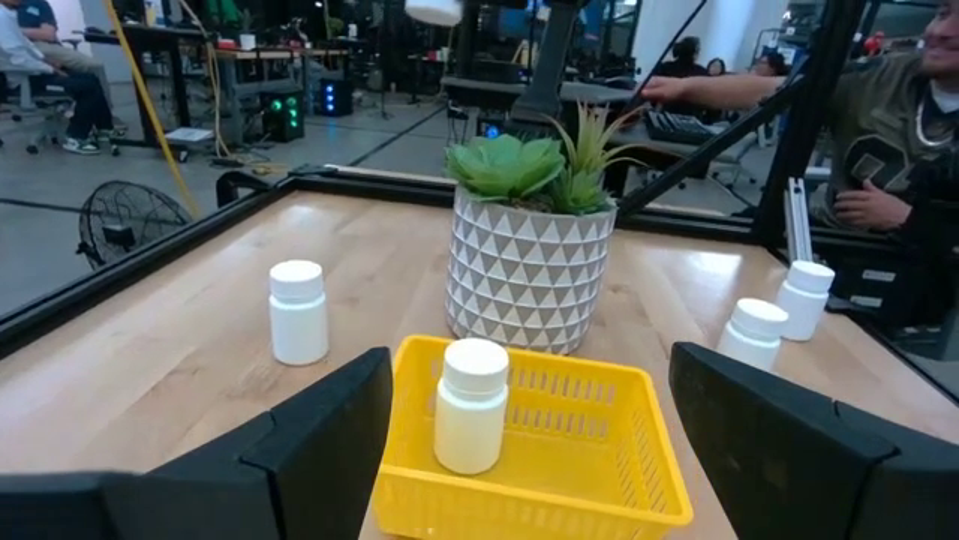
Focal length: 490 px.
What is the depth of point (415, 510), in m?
0.22
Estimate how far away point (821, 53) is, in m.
0.61
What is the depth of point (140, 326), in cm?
37.8
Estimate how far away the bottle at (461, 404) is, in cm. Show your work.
True size ≈ 3.8 cm
Opposite edges: (437, 402), (505, 410)
Apparent size = √((505 - 437)² + (410 - 402)²) = 68 px
Depth = focal length · true size / apparent size = 490 · 3.8 / 68 = 27.4 cm
